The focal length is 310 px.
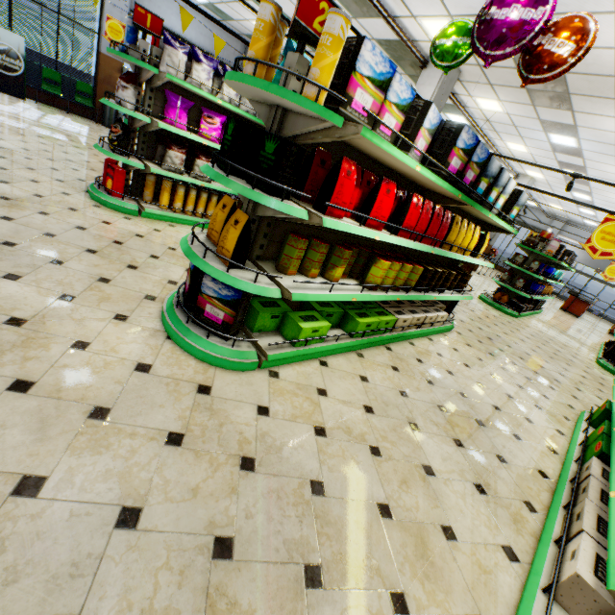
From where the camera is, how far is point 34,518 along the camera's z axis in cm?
124

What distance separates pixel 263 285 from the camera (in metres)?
2.25

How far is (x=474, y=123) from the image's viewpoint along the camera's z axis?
11.0 m

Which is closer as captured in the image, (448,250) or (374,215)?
(374,215)

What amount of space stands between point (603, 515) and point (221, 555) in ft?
8.08

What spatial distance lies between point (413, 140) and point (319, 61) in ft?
3.74

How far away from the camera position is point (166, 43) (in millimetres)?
3951

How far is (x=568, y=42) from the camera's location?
9.04 ft

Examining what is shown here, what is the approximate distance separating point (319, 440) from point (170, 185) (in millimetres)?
4445

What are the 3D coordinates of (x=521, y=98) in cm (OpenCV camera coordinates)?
(543, -530, 780)

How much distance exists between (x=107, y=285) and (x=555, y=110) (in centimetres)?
1046

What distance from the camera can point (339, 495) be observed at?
1.86 meters

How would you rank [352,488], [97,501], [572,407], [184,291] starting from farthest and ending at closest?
[572,407] → [184,291] → [352,488] → [97,501]

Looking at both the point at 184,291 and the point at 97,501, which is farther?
the point at 184,291

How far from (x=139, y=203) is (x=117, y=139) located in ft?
2.88

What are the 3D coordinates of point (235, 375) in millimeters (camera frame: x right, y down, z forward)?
(-565, 534, 2426)

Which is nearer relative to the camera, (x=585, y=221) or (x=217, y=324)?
(x=217, y=324)

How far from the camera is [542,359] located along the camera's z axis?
6.30 meters

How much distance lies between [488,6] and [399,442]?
431cm

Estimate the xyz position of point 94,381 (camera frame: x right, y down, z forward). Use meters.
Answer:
(-1.31, 0.46, 1.89)

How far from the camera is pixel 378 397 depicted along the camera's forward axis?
9.53ft

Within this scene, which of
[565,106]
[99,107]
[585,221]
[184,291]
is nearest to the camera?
[184,291]

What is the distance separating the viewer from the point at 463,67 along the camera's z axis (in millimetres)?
7543
